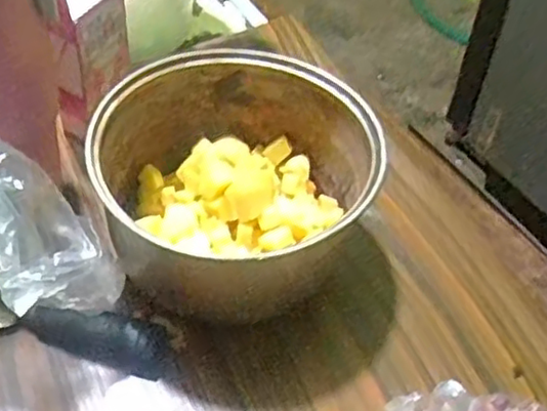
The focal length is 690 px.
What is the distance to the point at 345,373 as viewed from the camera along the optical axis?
50.1cm

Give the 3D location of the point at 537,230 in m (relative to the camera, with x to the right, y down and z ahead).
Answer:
(0.508, 0.055, 1.425)

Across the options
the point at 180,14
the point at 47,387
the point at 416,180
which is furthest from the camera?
the point at 180,14

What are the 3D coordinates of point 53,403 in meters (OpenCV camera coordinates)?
(-0.155, 0.139, 0.458)

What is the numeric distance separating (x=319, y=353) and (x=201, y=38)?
0.406 meters

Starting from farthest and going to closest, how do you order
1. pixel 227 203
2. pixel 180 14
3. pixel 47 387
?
pixel 180 14
pixel 227 203
pixel 47 387

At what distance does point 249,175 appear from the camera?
0.578 metres

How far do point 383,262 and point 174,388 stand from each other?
203 mm

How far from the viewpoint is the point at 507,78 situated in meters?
1.403

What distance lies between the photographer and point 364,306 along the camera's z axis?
0.539 m

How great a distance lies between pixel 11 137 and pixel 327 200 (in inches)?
9.96

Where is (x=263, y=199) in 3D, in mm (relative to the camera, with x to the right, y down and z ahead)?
(-9, -4, 553)

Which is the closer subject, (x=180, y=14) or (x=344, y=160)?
(x=344, y=160)

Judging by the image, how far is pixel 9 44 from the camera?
0.464 metres

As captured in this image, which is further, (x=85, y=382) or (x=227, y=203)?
(x=227, y=203)

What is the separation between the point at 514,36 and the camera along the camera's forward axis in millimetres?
1350

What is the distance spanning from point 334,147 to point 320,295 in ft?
0.393

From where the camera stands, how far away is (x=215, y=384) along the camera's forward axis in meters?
0.480

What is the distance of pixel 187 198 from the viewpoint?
56.9 cm

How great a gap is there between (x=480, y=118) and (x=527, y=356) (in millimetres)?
1037

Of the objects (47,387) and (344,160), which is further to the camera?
(344,160)

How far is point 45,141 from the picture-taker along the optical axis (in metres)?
0.541

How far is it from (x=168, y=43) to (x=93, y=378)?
400 millimetres
